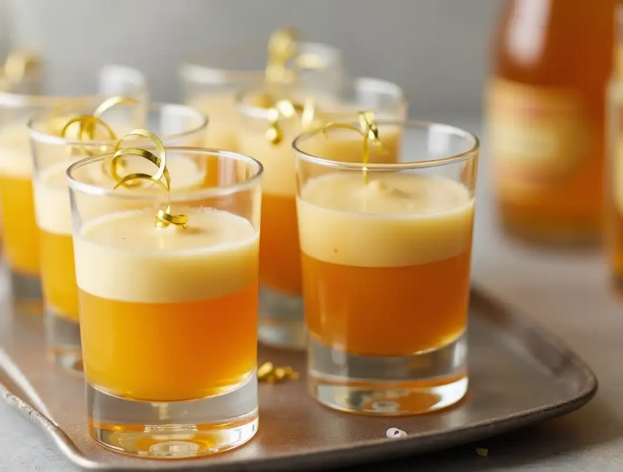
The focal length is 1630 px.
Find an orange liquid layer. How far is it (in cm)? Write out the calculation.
Pixel: (170, 345)
Opposite edges: (82, 349), (257, 341)
Span in pixels = sqrt((257 - 82)**2 + (349 - 341)**2) = 175 px
Real span ~ 4.9 cm
Depth = focal length * real span / span in pixels = 1630 * 4.9 / 175 = 45.6 cm
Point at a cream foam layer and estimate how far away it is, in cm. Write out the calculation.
Pixel: (165, 257)
Opposite edges: (76, 259), (258, 254)
Span in pixels = sqrt((258 - 76)**2 + (259 - 254)**2) = 182 px
Real span ~ 5.1 cm
Depth = focal length * real span / span in pixels = 1630 * 5.1 / 182 = 45.7 cm
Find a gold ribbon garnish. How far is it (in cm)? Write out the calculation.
Pixel: (153, 178)
Opposite edges: (126, 135), (184, 229)
Span in pixels = sqrt((184 - 126)**2 + (229 - 135)**2) = 110 px
Real span ~ 3.1 cm
Depth = focal length * real span / span in pixels = 1630 * 3.1 / 110 = 45.9 cm
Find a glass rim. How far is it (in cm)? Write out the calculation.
Pixel: (170, 194)
Opposite edges: (67, 181), (261, 174)
Span in pixels = sqrt((261 - 67)**2 + (181 - 174)**2) = 194 px
Real span ~ 5.4 cm
Depth = focal length * real span / span in pixels = 1630 * 5.4 / 194 = 45.4 cm
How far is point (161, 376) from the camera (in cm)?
45.8
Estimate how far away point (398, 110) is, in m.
0.557
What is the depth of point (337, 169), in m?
0.484
